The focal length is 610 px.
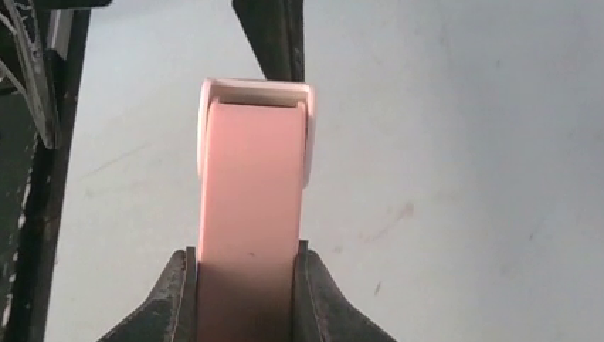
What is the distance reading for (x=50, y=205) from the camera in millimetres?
491

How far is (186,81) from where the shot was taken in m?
0.51

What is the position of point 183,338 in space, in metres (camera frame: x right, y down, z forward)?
(-0.019, 0.026, 0.094)

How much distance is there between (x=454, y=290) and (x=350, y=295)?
0.207 ft

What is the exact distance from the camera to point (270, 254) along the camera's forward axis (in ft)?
0.43

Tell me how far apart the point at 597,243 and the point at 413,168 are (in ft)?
0.39

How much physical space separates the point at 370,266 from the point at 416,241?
33 mm

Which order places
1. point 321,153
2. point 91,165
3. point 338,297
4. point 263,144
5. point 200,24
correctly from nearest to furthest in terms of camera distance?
point 338,297
point 263,144
point 321,153
point 91,165
point 200,24

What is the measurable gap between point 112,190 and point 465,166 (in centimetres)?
26.4

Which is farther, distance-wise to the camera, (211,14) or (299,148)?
(211,14)

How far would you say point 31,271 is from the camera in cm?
46.5

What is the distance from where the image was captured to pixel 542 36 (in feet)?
1.46

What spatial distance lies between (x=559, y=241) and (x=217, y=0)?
1.114ft

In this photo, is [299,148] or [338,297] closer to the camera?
[338,297]

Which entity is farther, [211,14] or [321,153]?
[211,14]

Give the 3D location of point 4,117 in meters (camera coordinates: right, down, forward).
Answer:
(-0.269, -0.049, 0.535)

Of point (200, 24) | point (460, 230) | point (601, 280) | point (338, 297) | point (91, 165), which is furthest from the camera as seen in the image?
point (200, 24)

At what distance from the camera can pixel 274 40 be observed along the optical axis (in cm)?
24.6

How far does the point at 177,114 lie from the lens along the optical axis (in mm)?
491

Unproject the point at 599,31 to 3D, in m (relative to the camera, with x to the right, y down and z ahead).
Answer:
(0.201, -0.094, 0.435)

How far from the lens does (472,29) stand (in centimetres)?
46.0

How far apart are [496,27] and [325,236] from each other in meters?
0.20

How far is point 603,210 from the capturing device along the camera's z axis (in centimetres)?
37.9
